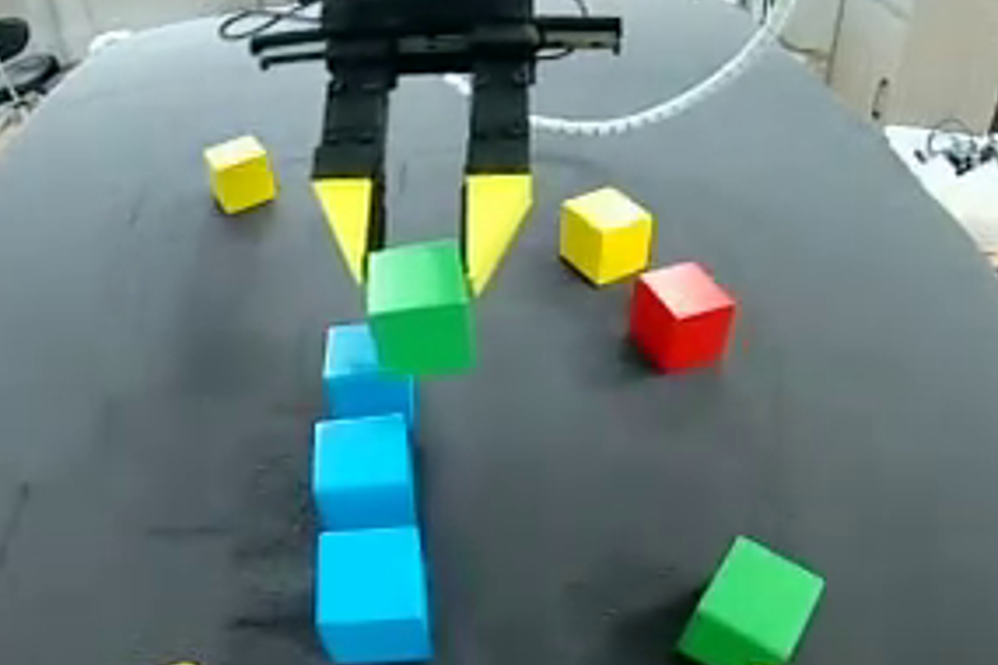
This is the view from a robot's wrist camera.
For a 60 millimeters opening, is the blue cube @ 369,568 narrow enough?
yep
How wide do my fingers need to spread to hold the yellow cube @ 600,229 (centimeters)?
4.2
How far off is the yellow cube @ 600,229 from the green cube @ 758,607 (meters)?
0.184
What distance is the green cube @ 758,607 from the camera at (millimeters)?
195
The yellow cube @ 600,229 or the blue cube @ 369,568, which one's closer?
blue cube
